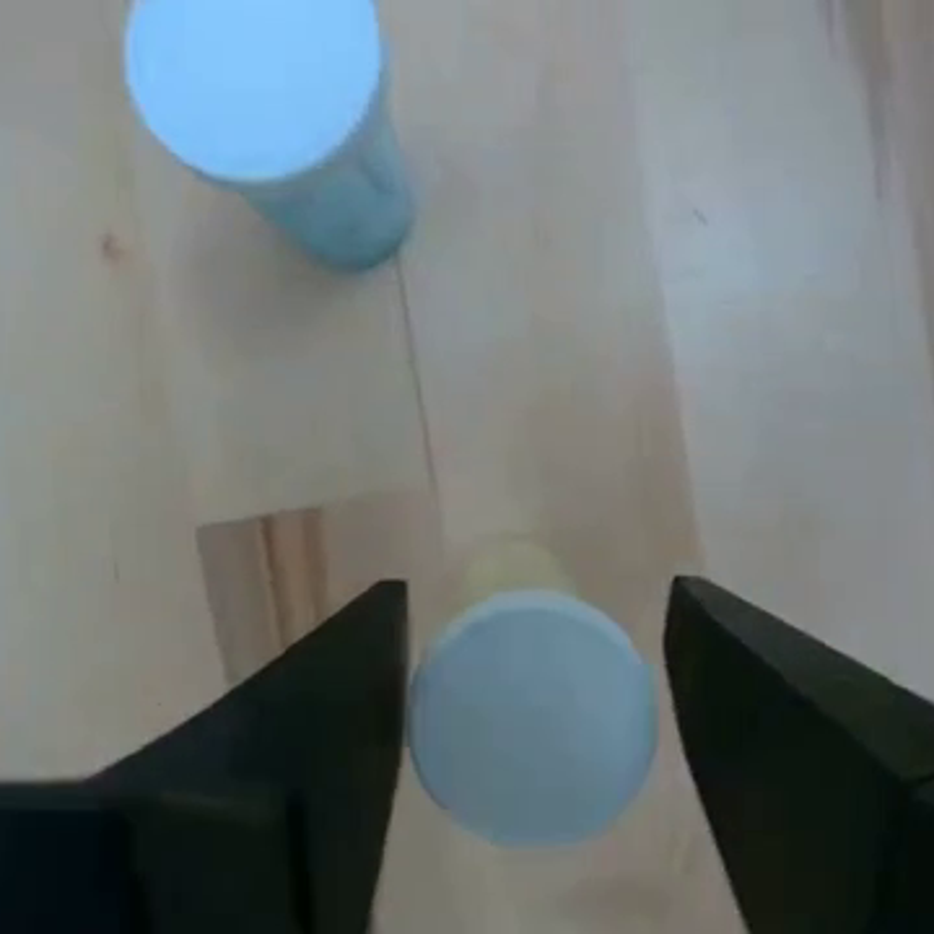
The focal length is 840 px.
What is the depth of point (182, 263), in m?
0.147
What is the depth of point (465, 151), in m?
0.144
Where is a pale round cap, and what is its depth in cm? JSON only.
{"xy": [530, 722], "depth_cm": 8.7}
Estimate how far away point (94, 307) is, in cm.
14.7
